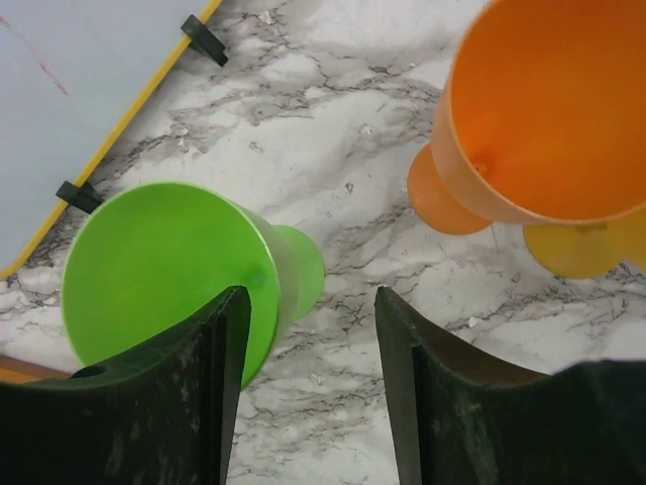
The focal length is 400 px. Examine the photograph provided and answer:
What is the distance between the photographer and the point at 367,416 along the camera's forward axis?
0.29 m

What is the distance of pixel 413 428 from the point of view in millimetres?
87

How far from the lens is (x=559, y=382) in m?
0.04

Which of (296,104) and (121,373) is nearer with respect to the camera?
(121,373)

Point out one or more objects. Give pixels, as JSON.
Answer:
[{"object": "green wine glass", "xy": [162, 263]}]

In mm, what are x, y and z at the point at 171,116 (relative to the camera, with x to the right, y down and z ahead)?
(-124, -103, 316)

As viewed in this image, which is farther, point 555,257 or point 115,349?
point 555,257

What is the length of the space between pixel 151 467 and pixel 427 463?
5.2 centimetres

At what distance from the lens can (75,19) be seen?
9.78 inches

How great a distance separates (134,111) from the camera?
0.29 metres

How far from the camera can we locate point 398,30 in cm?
29.8

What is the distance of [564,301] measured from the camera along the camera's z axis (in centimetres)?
28.1

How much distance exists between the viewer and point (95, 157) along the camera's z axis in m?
0.29

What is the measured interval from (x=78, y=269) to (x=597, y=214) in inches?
7.28

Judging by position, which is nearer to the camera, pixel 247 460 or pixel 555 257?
pixel 555 257

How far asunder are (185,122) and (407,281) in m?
0.21

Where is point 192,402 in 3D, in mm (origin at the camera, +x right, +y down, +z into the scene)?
(-30, 36, 89)

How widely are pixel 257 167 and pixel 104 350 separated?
0.624 feet
